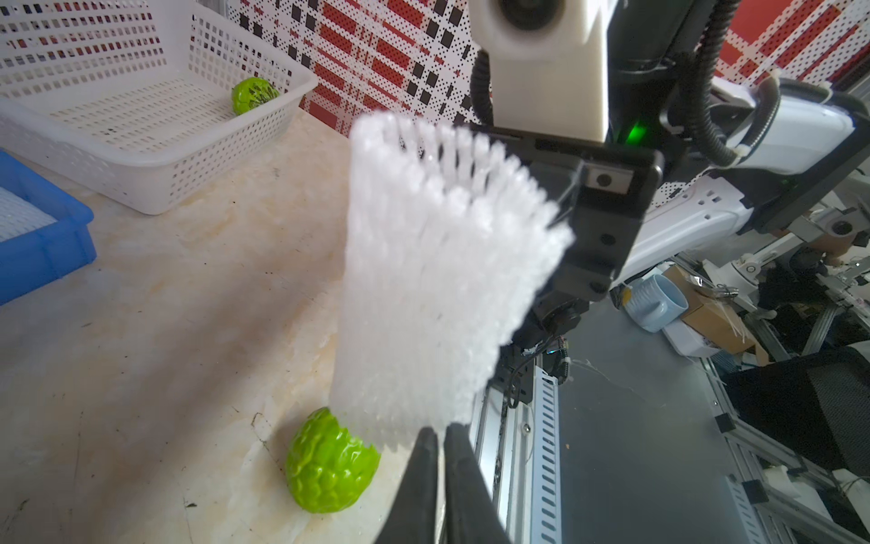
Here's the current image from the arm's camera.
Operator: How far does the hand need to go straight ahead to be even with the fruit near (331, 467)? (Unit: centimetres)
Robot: 8.0
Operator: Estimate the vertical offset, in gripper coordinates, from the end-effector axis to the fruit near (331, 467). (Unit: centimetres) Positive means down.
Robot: 14.1
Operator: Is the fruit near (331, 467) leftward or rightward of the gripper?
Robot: left
